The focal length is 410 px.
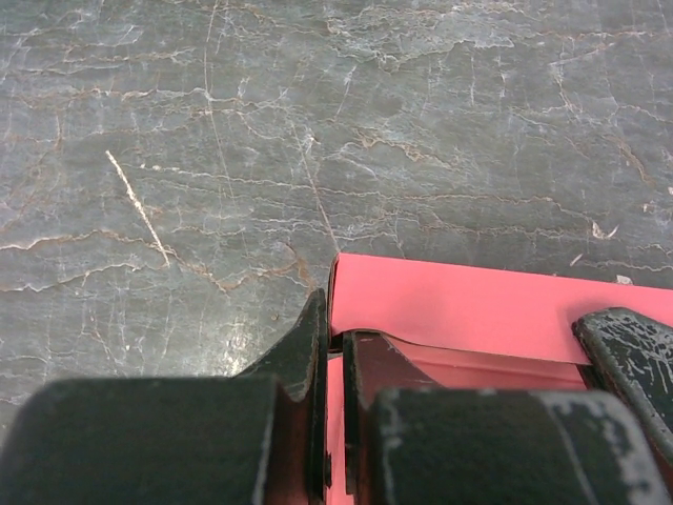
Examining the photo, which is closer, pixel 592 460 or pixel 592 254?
pixel 592 460

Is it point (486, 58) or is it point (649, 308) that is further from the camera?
point (486, 58)

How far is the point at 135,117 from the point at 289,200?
9.3 centimetres

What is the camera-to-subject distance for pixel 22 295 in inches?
7.59

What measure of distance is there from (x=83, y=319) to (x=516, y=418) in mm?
208

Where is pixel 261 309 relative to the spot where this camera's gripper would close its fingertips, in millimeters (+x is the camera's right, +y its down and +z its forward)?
(-35, 6, 39)

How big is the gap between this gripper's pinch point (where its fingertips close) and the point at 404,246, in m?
0.057

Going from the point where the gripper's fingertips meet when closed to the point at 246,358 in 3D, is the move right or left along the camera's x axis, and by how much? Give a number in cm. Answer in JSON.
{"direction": "left", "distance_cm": 4.1}

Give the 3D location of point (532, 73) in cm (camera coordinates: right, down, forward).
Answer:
(9.6, -9.2, 20.8)

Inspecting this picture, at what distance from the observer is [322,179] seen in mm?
200

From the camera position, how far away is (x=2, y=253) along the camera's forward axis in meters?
0.197

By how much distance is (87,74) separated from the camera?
0.706ft

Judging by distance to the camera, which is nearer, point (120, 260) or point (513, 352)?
point (513, 352)

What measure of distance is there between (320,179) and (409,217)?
4.7 centimetres

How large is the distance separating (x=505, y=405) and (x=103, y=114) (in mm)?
239

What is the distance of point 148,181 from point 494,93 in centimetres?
17.8

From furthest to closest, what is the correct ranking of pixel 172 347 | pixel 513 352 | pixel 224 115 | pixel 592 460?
pixel 224 115 > pixel 172 347 > pixel 513 352 > pixel 592 460

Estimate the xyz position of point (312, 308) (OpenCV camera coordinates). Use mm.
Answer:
(-10, 18, 133)

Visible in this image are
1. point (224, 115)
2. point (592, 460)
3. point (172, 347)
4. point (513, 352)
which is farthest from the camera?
point (224, 115)

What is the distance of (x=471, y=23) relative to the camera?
0.214 metres

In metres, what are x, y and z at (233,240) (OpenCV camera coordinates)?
(-0.052, -0.006, 0.195)

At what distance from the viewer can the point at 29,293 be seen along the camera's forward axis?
0.633 feet

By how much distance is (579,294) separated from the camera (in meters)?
0.106

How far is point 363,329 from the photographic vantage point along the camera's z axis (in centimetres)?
11.3

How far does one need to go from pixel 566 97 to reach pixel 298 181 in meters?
0.141

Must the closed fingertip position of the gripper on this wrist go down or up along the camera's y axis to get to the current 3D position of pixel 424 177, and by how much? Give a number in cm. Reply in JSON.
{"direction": "up", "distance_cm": 5.6}

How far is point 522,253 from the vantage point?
0.190 metres
